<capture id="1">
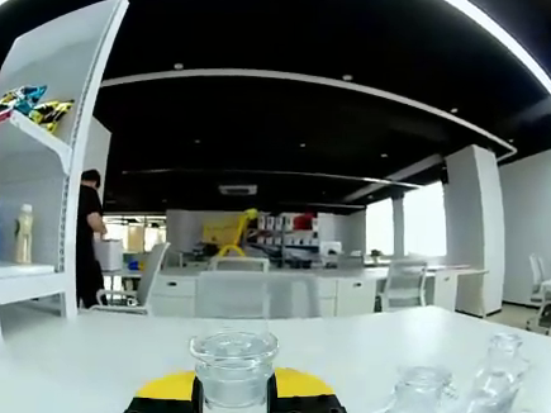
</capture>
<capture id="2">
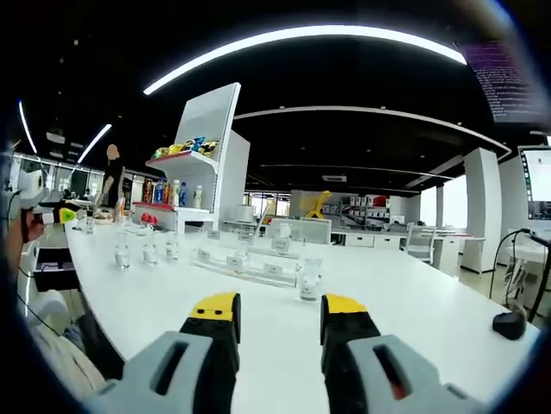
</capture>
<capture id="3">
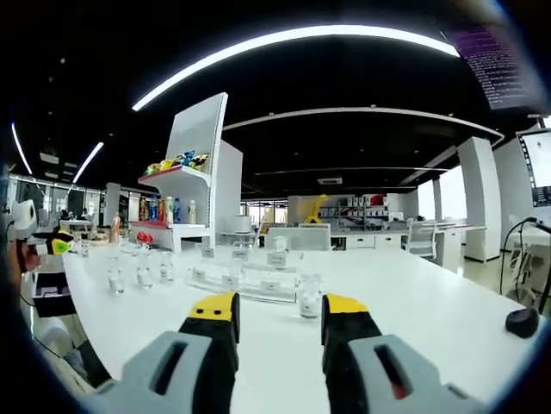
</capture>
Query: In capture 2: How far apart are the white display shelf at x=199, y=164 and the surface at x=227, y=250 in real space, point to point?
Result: 93.0 cm
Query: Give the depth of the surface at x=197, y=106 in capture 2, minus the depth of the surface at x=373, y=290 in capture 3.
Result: 106.3 cm
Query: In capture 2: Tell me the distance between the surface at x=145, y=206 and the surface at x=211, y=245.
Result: 98.4 cm
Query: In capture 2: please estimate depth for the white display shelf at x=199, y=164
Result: 119.3 cm
